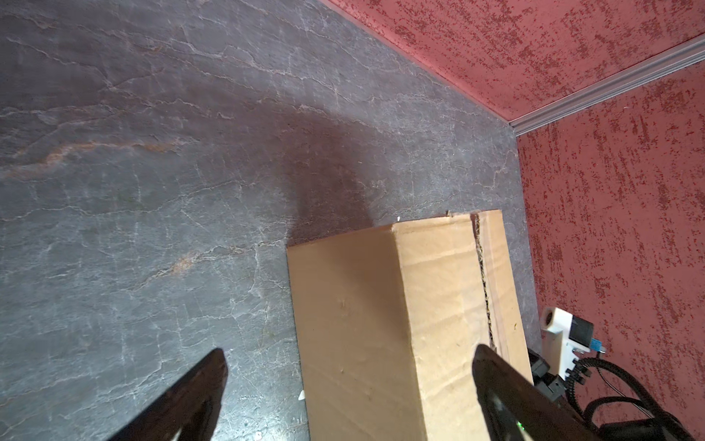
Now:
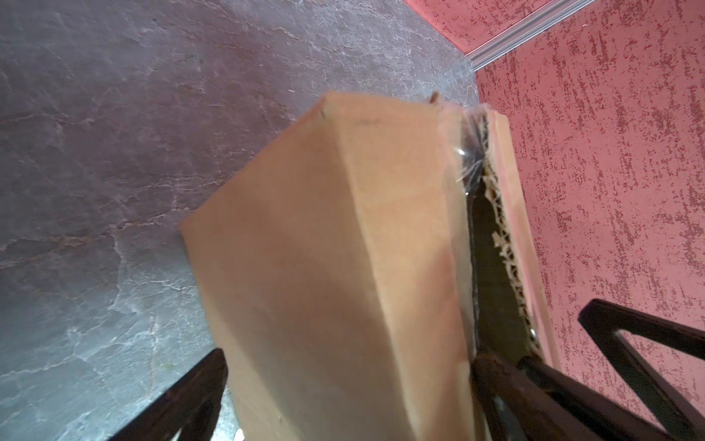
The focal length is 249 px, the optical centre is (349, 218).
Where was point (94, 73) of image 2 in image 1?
[258, 157]
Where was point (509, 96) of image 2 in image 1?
[549, 162]
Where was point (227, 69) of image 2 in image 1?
[323, 150]
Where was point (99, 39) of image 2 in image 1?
[262, 138]
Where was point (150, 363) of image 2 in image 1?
[263, 330]
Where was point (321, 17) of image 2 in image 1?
[385, 109]
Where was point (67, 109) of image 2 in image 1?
[245, 177]
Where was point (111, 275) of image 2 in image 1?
[252, 272]
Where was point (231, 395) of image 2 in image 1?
[300, 363]
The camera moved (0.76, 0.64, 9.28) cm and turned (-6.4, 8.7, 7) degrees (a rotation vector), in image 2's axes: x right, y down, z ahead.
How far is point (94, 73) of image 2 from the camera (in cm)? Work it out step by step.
Match in image 1: (258, 157)
Lens distortion: small, but non-square pixels can throw off triangulation
Depth ~ 15.0 cm
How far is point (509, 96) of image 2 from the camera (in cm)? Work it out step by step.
Match in image 1: (549, 162)
Lens distortion: small, but non-square pixels can throw off triangulation
Depth ~ 60.5 cm
